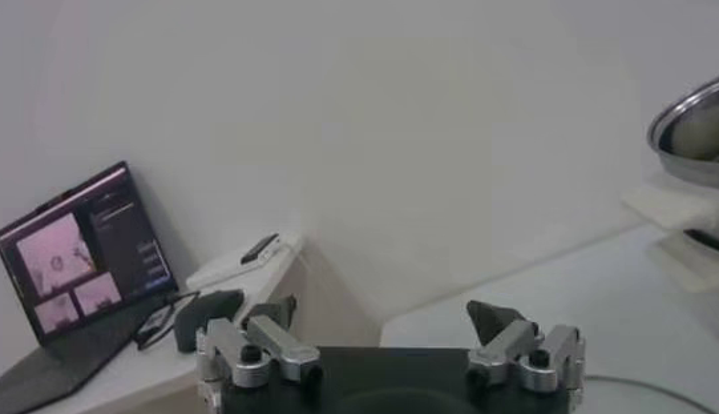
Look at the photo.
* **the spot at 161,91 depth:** 72.1 cm
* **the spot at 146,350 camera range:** 56.3 cm
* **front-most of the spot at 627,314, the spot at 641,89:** the spot at 627,314
